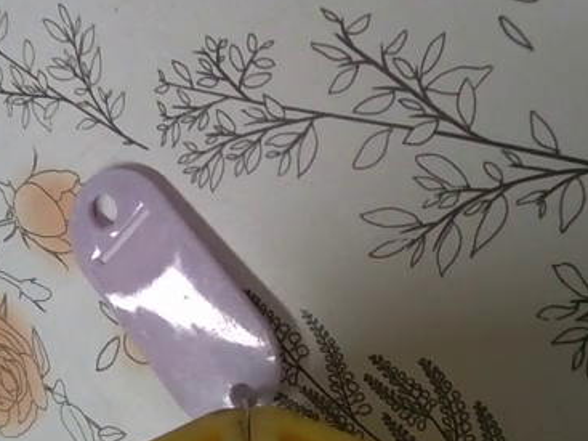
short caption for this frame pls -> Lilac plastic tag on a botanical-print surface
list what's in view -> purple plastic tag, leaf-and-flower-patterned surface, yellow gripper tip
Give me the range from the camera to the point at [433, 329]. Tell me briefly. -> Roughly 9.1 centimetres.
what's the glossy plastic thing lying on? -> a pale surface printed with leaves and flowers
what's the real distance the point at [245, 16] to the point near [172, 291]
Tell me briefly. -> I get 4.6 centimetres.
